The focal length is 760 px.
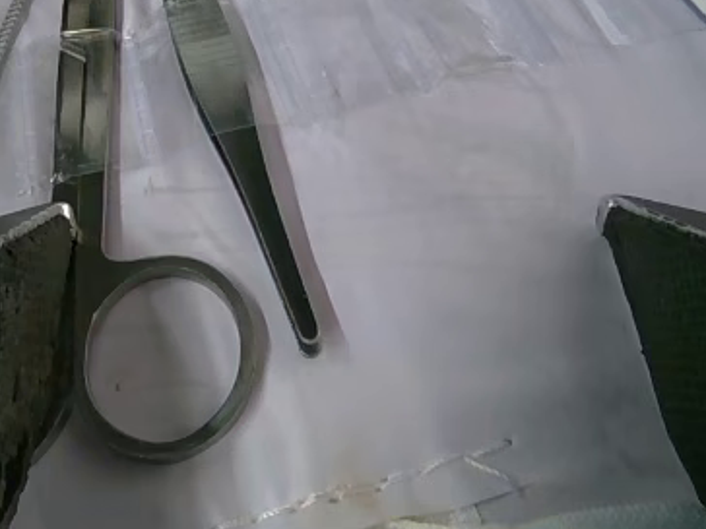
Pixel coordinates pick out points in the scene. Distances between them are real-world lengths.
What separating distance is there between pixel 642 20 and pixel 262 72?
0.060 metres

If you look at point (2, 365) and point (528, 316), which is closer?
point (2, 365)

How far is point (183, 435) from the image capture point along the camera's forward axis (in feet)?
0.293

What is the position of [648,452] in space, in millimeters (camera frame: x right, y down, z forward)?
(32, 20, 90)

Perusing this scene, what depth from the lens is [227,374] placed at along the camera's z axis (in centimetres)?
9.4

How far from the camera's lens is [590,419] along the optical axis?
9.2cm

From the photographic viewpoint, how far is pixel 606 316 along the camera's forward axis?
0.322 ft

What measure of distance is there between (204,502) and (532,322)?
0.044m

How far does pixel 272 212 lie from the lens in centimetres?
10.4

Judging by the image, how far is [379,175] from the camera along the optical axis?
10.7cm

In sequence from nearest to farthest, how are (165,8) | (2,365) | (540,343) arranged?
(2,365) < (540,343) < (165,8)

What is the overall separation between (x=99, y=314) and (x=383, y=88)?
0.053m

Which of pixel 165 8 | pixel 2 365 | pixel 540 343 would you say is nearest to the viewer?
pixel 2 365

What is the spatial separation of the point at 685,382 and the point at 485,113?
0.044m

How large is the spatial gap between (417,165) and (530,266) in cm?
2.1

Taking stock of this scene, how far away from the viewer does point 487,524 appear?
8.6 cm

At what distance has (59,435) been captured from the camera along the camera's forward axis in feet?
0.288

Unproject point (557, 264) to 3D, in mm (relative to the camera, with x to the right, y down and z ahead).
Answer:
(26, 0, 101)

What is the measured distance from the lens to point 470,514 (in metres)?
0.087

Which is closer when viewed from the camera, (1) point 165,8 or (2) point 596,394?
(2) point 596,394

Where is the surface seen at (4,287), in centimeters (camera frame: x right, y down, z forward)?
(-3.6, 0.3, 7.7)

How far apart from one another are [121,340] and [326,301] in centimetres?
2.7

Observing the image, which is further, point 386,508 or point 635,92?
point 635,92
